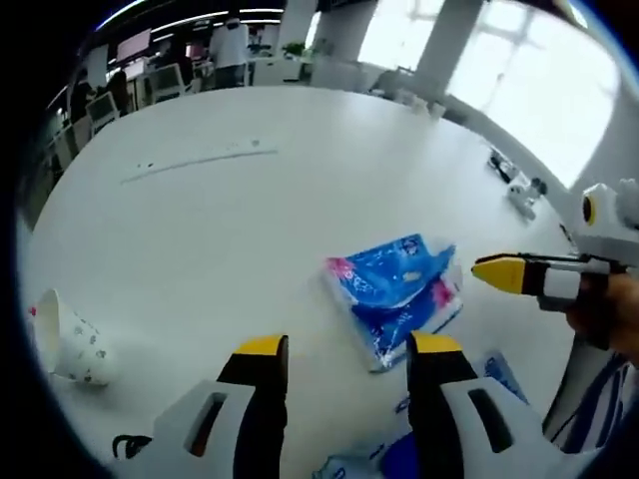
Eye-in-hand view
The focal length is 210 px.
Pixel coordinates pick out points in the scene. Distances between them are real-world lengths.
the spot at pixel (268, 132) ↔ the spot at pixel (436, 177) distance = 35.0 cm
the spot at pixel (414, 125) ↔ the spot at pixel (308, 164) distance = 55.5 cm
the spot at pixel (243, 165) ↔ the spot at pixel (266, 102) distance = 36.2 cm
the spot at pixel (308, 164) camera distance = 30.3 cm
depth to the spot at pixel (266, 102) = 47.4 cm
distant one of the spot at pixel (414, 125), the spot at pixel (243, 165) = The spot at pixel (414, 125)
farther item, the spot at pixel (495, 341) vs the spot at pixel (268, 132) = The spot at pixel (268, 132)
